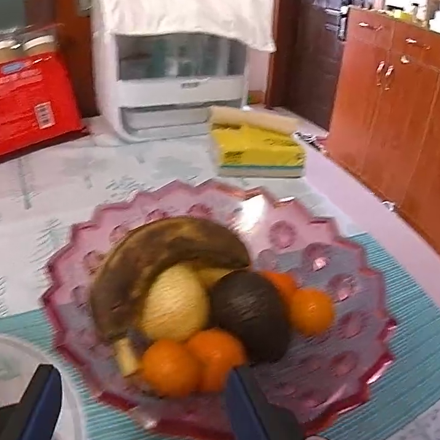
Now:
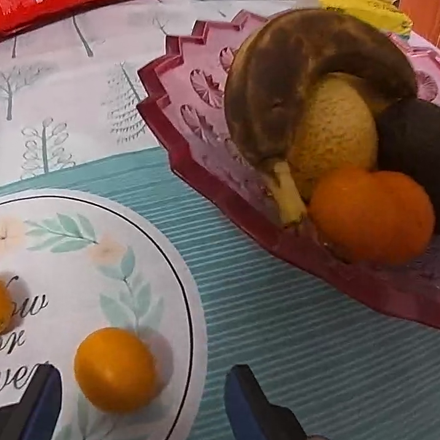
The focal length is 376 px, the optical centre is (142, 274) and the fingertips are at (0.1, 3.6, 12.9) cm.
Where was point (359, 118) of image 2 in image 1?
[187, 297]
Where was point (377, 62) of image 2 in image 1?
[208, 252]
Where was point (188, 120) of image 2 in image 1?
[77, 299]
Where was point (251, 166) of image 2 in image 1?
[105, 341]
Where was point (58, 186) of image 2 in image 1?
out of view
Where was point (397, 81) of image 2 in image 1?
[229, 259]
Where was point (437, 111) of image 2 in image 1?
[261, 276]
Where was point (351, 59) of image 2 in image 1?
[185, 254]
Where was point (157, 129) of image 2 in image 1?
[50, 314]
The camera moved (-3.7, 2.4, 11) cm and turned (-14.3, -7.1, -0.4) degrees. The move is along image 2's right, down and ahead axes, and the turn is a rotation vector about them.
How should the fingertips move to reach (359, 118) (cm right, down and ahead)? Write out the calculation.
In image 1: (187, 297)
Lens distortion: too large to triangulate
Depth ~ 14.2 cm
Right of the camera ~ 10.0 cm
Down from the camera ~ -7.2 cm
From the fingertips = (right, down, depth) - fingertips = (10.0, -7.2, 14.2) - (0.1, 3.6, 12.9) = (9.9, -10.8, 1.3) cm
If I closed now, would that point be between the fingertips? no
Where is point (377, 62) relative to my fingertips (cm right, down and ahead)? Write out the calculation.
In image 1: (208, 252)
Lens distortion: too large to triangulate
Depth ~ 13.8 cm
Right of the camera ~ 11.7 cm
Down from the camera ~ -10.5 cm
From the fingertips = (right, down, depth) - fingertips = (11.7, -10.5, 13.8) - (0.1, 3.6, 12.9) = (11.6, -14.1, 0.9) cm
If I closed now, would that point be between the fingertips? no
